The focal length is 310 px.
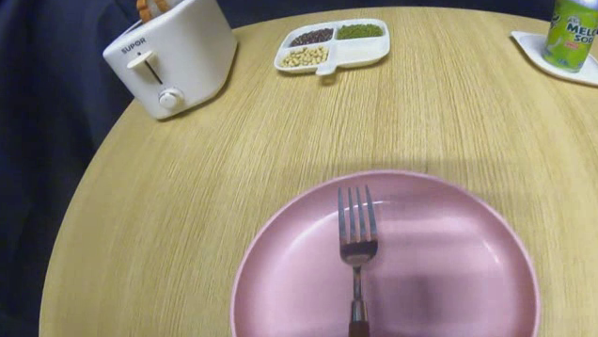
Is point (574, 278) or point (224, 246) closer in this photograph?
point (574, 278)

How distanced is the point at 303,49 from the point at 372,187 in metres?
0.293

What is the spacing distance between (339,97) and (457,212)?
207 millimetres

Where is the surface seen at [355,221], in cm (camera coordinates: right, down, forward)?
(4.0, 4.3, 21.4)

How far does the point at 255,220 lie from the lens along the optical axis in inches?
10.54

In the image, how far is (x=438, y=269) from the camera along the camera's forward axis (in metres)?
0.184

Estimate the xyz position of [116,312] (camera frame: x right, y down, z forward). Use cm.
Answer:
(-20.6, 15.6, 25.3)

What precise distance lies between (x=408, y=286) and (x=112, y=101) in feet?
2.989

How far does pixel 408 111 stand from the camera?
0.301 metres

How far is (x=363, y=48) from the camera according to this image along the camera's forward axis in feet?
1.253

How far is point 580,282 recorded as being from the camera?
0.468 ft

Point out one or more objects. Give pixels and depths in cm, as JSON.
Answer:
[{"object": "fork", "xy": [357, 247], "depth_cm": 19.1}, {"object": "pink plate", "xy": [465, 295], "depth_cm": 16.6}, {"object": "round wooden table", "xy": [174, 247], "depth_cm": 27.8}]

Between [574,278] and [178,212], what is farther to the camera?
[178,212]

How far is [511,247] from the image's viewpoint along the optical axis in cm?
16.3

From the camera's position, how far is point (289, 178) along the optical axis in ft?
0.947

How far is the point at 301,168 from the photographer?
0.293 metres

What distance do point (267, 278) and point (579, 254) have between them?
0.814 feet

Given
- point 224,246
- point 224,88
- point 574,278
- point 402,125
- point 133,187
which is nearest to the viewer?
point 574,278
